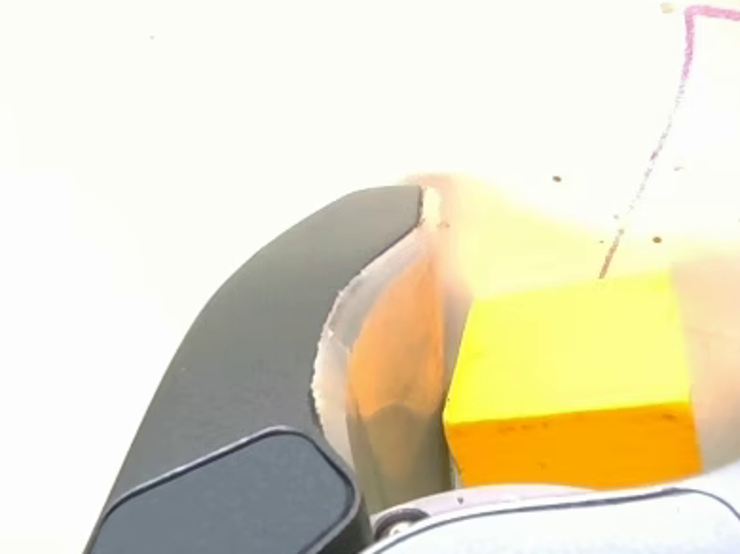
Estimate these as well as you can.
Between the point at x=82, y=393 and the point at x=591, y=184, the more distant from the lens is the point at x=82, y=393.
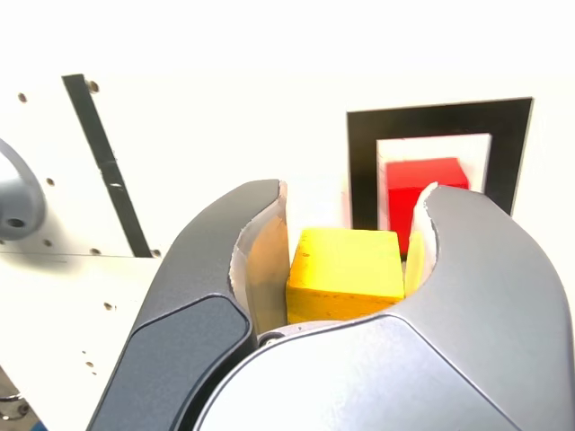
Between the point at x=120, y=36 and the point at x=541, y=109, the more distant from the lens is the point at x=120, y=36.
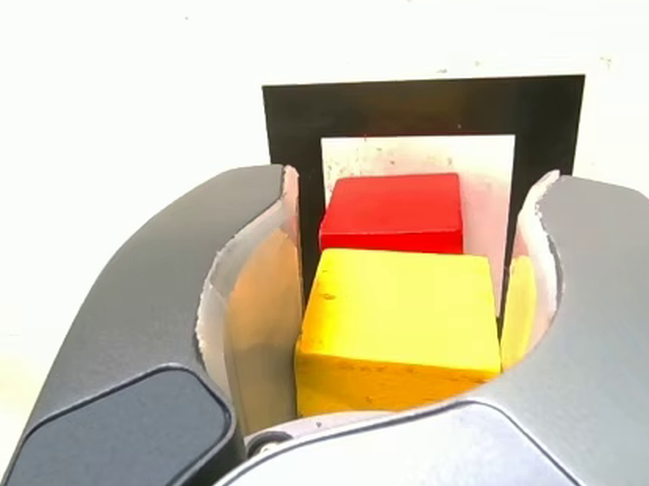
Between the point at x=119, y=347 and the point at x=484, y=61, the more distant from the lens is the point at x=484, y=61.
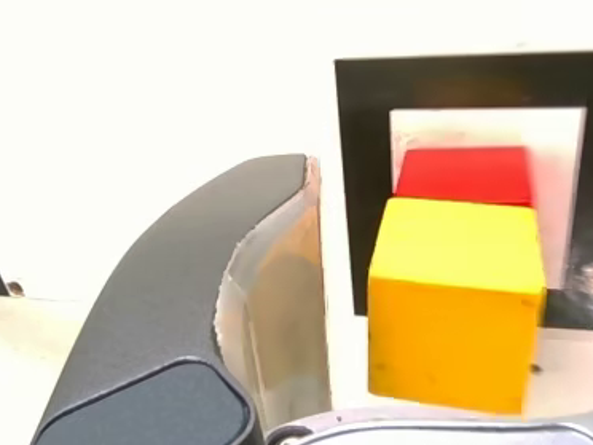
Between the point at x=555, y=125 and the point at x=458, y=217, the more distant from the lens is the point at x=555, y=125.
